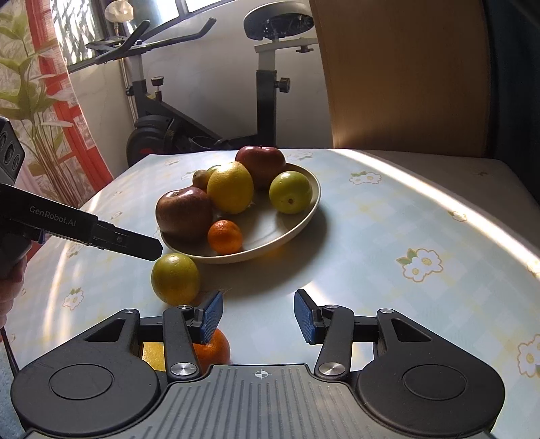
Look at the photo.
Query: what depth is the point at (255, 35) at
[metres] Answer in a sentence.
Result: I'd say 0.546 m.
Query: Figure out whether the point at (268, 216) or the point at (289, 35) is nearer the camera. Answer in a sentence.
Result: That's the point at (268, 216).
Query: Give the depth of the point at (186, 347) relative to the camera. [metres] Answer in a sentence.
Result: It's 0.069 m away.
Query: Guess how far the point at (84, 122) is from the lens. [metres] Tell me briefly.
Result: Somewhere near 0.732 m.
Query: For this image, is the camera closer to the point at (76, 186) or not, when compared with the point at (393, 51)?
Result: no
